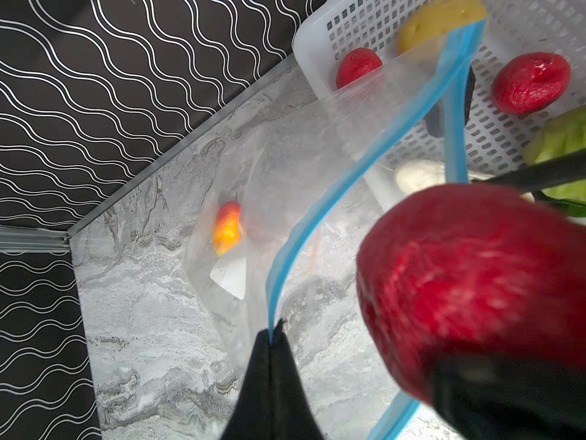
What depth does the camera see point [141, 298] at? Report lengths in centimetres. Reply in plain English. Seen from the camera, point [141, 298] lies at a depth of 43.1 cm.
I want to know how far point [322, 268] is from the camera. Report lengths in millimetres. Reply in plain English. The z-distance from the camera to point [322, 268] is 353 mm.
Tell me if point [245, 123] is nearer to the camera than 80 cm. yes
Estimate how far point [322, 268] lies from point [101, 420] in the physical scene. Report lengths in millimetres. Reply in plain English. Measured in 3D, the distance from point [101, 420] to point [322, 268] is 464 mm.
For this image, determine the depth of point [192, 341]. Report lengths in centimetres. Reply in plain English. Measured from the camera, point [192, 341] is 39.4 cm away.
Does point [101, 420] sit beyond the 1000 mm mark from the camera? no
